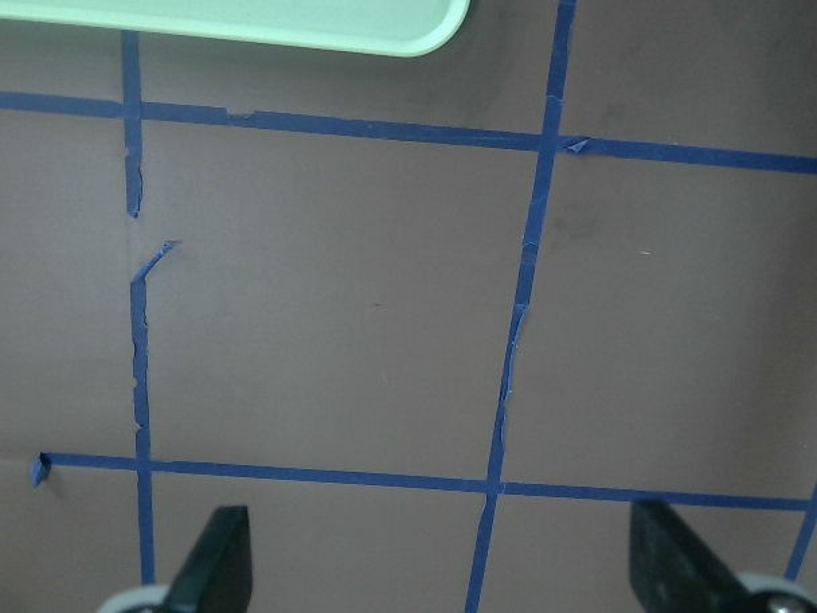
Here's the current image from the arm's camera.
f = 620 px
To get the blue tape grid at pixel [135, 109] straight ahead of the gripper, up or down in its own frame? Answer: up
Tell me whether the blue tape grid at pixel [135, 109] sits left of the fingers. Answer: yep
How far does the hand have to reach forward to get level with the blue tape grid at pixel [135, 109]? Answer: 0.214 meters
